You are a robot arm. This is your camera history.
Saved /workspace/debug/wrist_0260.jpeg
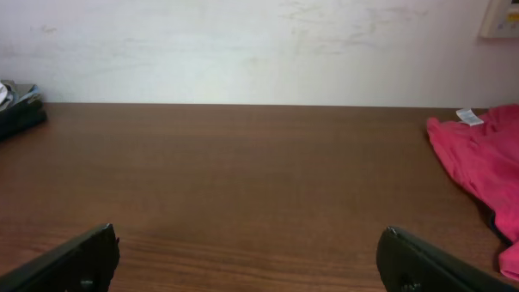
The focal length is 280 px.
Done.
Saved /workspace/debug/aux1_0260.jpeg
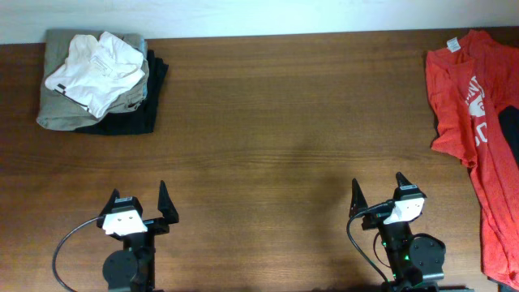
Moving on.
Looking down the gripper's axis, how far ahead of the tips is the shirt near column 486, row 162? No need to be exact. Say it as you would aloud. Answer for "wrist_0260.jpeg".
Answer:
eleven inches
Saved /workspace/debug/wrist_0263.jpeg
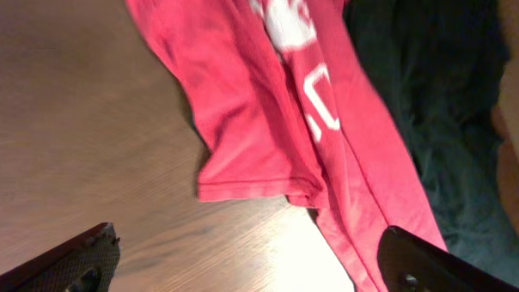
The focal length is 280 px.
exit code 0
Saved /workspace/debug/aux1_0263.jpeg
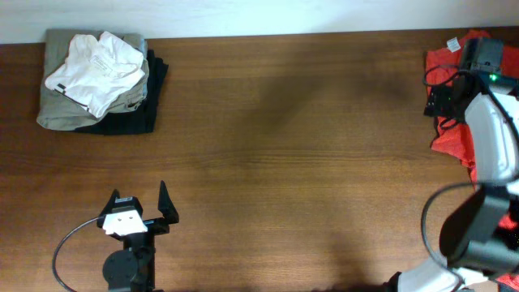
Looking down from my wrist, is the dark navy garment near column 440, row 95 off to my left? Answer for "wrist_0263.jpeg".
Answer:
no
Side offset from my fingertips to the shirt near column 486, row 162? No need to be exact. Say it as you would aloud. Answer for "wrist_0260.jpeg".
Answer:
thirteen inches right
